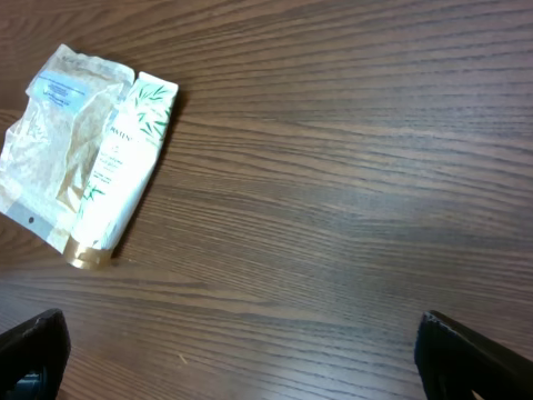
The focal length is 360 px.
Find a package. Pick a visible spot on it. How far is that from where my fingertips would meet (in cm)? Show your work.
Where the fingertips would meet: pixel (239, 330), depth ≈ 9.5 cm
Package: pixel (34, 187), depth ≈ 42.4 cm
Forward = object depth - fingertip depth = 42.4 - 9.5 = 32.9 cm
Right of the fingertips ≈ -24.2 cm
Down from the fingertips ≈ -4.8 cm
Distance = √(forward² + right² + down²) = √(32.9² + (-24.2)² + (-4.8)²) = 41.1 cm
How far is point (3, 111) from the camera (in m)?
0.497
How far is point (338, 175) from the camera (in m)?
0.305
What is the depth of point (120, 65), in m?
0.391
